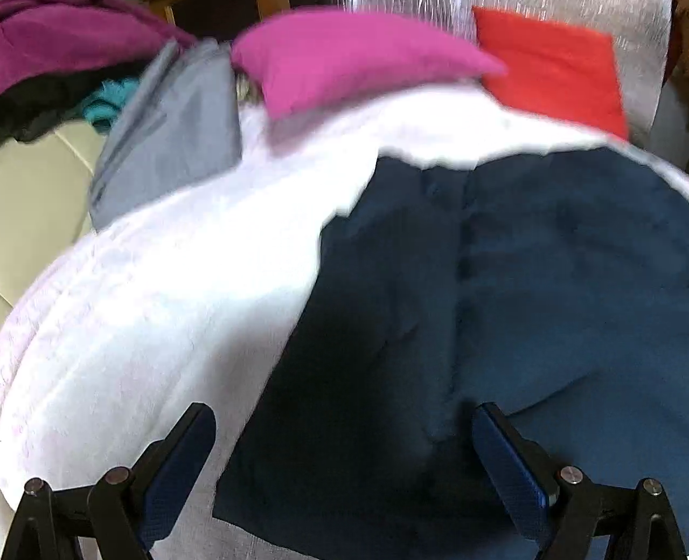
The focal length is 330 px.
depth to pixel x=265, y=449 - 0.105 meters
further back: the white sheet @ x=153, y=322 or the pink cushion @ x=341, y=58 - The pink cushion
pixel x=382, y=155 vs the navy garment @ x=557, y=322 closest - The navy garment @ x=557, y=322
